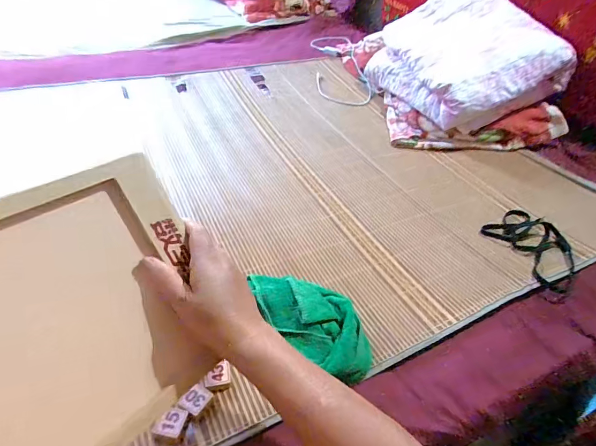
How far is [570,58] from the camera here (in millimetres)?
871

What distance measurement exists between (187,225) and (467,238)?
1.609 ft

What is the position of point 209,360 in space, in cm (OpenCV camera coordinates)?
(-8.6, 13.4, 37.0)

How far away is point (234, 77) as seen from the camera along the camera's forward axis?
110.1 cm

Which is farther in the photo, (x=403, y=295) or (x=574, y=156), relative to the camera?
(x=574, y=156)

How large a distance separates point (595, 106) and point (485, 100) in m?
0.301

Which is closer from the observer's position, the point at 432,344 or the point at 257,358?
the point at 257,358

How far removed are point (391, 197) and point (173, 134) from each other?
0.505 m

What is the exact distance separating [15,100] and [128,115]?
0.799 ft

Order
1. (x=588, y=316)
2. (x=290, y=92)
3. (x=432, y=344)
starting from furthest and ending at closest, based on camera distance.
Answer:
1. (x=290, y=92)
2. (x=588, y=316)
3. (x=432, y=344)

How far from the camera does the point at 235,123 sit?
3.073 feet

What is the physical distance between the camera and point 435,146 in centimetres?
91.9

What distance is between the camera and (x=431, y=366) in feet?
1.589

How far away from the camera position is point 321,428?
0.331m

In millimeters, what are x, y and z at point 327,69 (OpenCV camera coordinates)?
(95, -490, 1188)

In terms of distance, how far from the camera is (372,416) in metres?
0.327

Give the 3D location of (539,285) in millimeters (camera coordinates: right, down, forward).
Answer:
(365, 94, 552)

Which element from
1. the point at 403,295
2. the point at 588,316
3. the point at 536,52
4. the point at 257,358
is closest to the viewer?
the point at 257,358

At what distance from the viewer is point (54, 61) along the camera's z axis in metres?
1.079

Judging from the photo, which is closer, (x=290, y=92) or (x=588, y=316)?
(x=588, y=316)

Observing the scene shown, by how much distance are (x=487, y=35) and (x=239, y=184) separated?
2.419ft

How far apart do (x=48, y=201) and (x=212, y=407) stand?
10.63 inches

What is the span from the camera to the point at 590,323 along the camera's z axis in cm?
75.6
